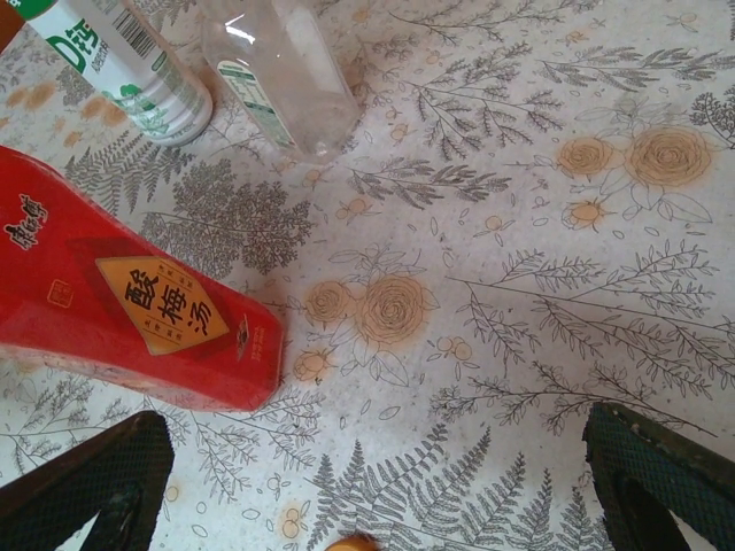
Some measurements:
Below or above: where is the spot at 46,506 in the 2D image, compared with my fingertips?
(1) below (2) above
(1)
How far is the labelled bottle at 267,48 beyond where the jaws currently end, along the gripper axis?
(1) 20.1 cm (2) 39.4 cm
(1)
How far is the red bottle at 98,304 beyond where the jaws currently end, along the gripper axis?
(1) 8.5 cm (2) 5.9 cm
(2)
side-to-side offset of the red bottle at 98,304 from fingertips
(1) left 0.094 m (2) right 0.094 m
(1)
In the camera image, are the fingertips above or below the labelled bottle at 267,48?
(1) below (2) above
(1)
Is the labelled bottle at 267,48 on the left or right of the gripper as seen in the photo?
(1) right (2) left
(2)
